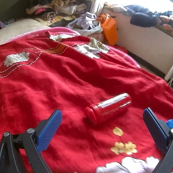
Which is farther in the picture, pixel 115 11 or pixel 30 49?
pixel 115 11

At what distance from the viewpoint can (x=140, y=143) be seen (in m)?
0.146

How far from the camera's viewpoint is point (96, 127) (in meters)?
0.154

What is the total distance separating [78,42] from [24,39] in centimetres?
28.8

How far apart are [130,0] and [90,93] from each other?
1953 millimetres

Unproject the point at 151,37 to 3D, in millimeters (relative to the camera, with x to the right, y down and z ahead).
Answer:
(892, -699, 1051)

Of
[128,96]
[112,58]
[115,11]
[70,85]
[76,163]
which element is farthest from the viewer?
[115,11]

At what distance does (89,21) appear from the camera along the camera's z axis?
1.111 m

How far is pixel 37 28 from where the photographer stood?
59.6cm

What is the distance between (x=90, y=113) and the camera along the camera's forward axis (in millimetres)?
154

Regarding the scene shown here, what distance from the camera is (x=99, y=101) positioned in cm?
19.3

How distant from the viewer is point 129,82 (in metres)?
0.214

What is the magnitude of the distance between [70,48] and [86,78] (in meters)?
0.126

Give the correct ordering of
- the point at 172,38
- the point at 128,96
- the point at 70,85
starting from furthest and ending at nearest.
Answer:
the point at 172,38 > the point at 70,85 > the point at 128,96

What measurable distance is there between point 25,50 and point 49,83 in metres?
0.223

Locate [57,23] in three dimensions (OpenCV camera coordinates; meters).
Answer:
(-0.468, -0.912, 1.196)

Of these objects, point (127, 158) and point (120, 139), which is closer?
point (127, 158)

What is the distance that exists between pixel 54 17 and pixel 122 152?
1.584 meters

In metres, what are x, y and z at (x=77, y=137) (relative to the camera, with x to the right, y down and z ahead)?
(-0.016, 0.078, 0.136)

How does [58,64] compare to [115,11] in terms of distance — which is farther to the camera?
[115,11]

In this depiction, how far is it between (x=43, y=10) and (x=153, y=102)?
5.193 ft

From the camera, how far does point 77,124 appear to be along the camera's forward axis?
150mm

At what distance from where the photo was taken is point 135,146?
0.463ft
